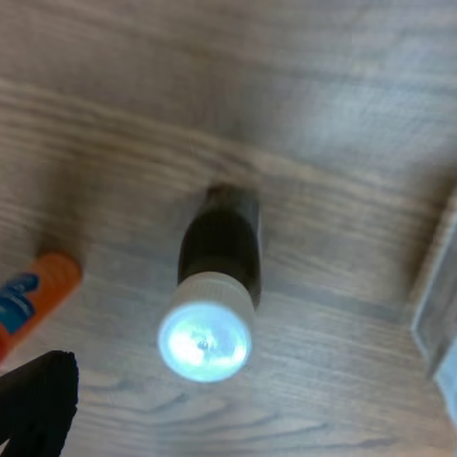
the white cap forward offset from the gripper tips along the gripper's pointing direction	0.025 m.
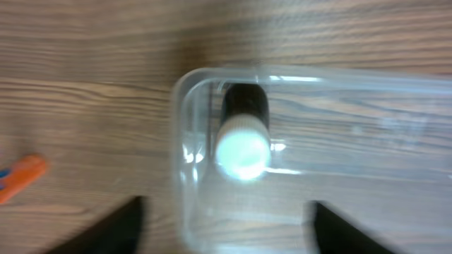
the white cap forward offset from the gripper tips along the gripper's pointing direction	0.026 m.
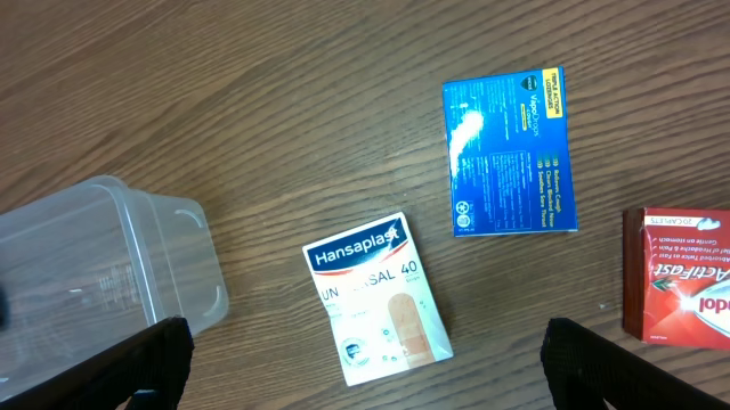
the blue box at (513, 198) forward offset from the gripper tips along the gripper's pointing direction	0.162 m.
